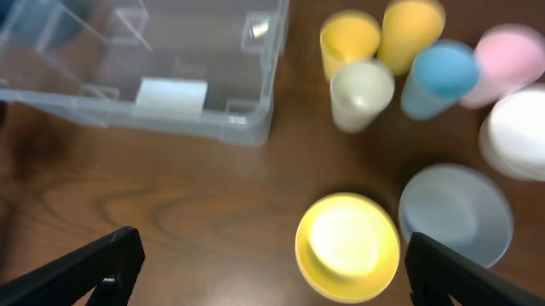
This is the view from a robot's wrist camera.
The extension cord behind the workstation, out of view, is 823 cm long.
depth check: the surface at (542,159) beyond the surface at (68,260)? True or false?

true

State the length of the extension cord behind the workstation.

823 cm

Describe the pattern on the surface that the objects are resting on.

The brown surface has a wood-grain pattern with darker streaks.

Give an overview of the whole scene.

A clear plastic bin sits on a brown wood-grain surface at the upper left, with a group of small yellow, white, blue and pink cups to its right. Round dishes in yellow, grayish and white are lower down and along the right side. Two dark gripper fingers show at the bottom corners, and the picture is somewhat blurry.

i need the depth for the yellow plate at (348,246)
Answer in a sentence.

The yellow plate at (348,246) sits about 0.359 m away.

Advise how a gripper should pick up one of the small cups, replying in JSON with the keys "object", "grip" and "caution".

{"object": "small cup", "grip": "close the jaws gently around opposite sides of the cup", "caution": "avoid knocking over the other cups standing close by"}

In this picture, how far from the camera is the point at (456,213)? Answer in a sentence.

The depth is 0.355 m.

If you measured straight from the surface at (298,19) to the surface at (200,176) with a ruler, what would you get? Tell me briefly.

Close to 0.313 m.

